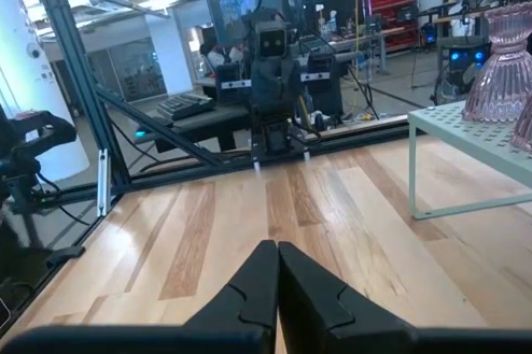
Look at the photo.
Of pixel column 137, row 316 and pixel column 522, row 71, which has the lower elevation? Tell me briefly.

Of pixel column 137, row 316 and pixel column 522, row 71, pixel column 137, row 316 is lower.

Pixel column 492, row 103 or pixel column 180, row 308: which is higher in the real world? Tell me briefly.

The one that's higher is pixel column 492, row 103.

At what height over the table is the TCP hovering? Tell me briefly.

The fingertips are 18.4 cm off the table.

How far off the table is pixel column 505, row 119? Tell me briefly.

Measured up from the table, pixel column 505, row 119 is at 13.8 cm.

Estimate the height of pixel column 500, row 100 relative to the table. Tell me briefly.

Pixel column 500, row 100 is 15.3 cm above the table.

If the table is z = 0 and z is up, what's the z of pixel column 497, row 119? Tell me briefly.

Pixel column 497, row 119 is 13.8 cm above the table.

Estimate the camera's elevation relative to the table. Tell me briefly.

The camera is 24.6 cm above the table.

